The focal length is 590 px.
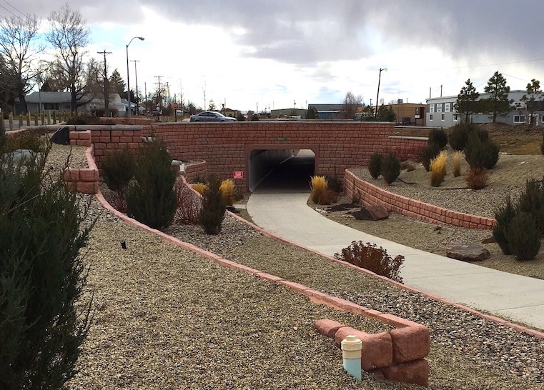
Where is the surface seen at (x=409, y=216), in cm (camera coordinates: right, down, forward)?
(459, 71, 1966)

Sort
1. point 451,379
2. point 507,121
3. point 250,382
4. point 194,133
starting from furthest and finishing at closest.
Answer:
point 507,121
point 194,133
point 451,379
point 250,382

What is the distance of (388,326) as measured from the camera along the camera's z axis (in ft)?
18.4

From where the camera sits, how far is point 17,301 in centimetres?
263

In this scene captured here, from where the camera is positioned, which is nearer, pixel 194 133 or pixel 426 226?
pixel 426 226

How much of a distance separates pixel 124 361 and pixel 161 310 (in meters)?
1.18

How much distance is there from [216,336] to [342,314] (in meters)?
1.43

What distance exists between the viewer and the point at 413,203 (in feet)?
63.3

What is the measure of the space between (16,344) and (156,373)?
178cm

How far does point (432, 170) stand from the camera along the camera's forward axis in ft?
77.4

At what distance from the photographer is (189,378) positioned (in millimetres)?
4293

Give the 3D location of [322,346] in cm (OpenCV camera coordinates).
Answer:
(44, 131, 506)

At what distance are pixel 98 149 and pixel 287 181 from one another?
81.9ft

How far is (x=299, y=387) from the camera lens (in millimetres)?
4320

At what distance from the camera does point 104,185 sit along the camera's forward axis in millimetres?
16672

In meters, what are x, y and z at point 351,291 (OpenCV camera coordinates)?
(1.05, 1.27, 7.77)

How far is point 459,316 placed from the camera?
7.45 meters

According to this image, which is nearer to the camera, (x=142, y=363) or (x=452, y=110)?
(x=142, y=363)

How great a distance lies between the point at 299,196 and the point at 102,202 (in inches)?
837

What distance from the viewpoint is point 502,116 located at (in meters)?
48.0

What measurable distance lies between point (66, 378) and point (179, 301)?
2.85 metres

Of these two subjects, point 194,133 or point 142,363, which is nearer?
point 142,363

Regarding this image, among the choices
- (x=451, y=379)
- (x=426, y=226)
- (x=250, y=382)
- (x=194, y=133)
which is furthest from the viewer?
(x=194, y=133)
